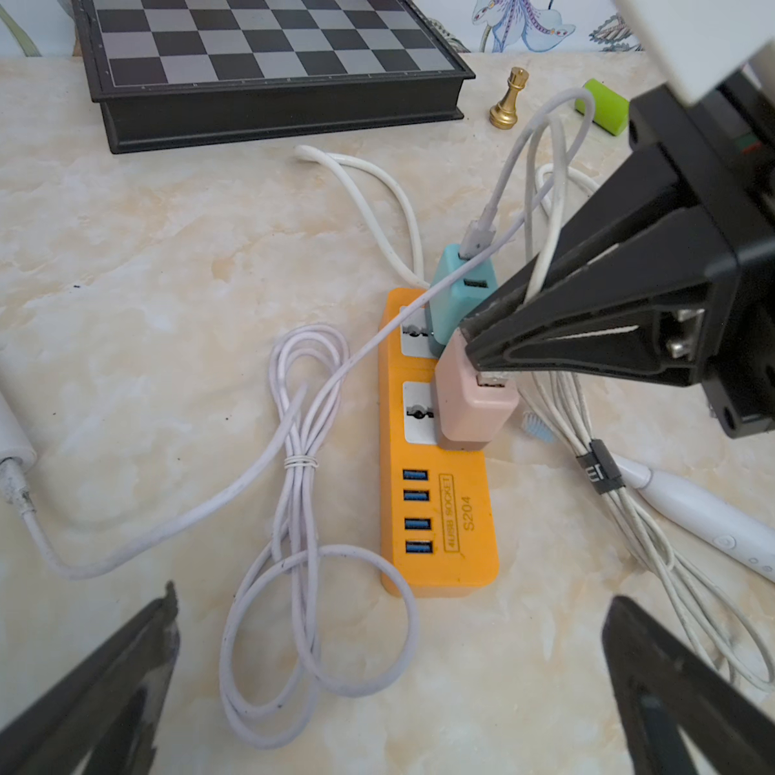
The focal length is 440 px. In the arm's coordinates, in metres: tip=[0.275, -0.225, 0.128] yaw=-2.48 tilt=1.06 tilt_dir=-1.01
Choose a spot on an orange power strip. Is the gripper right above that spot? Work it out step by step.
Orange power strip: at (439, 529)
Where the gripper would land: (345, 653)
Offset right in the picture ≈ 0.036 m
Offset up in the picture ≈ 0.043 m
Picture right, in the arm's axes = (cos(yaw), sin(yaw)) = (cos(-2.48), sin(-2.48)) = (-0.789, -0.614)
Picture up, in the arm's axes = (-sin(yaw), cos(yaw)) = (0.614, -0.789)
Move = offset right * picture right + offset up * picture up = 0.036 * (-0.789, -0.614) + 0.043 * (0.614, -0.789) = (-0.002, -0.056) m
Goal = tip + move = (0.275, -0.225) + (-0.002, -0.056) = (0.273, -0.281) m
Length of the move = sqrt((-0.002)^2 + (-0.056)^2) = 0.056 m
Lined up (within 0.02 m)? 0.056 >= 0.02, so no
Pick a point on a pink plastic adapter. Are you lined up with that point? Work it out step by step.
Pink plastic adapter: at (472, 402)
Where the gripper would land: (345, 653)
Offset right in the picture ≈ 0.041 m
Offset up in the picture ≈ 0.081 m
Picture right, in the arm's axes = (cos(yaw), sin(yaw)) = (cos(-2.48), sin(-2.48)) = (-0.789, -0.614)
Picture up, in the arm's axes = (-sin(yaw), cos(yaw)) = (0.614, -0.789)
Move = offset right * picture right + offset up * picture up = 0.041 * (-0.789, -0.614) + 0.081 * (0.614, -0.789) = (0.017, -0.089) m
Goal = tip + move = (0.275, -0.225) + (0.017, -0.089) = (0.292, -0.314) m
Length of the move = sqrt(0.017^2 + (-0.089)^2) = 0.091 m
Lined up (within 0.02 m)? 0.091 >= 0.02, so no
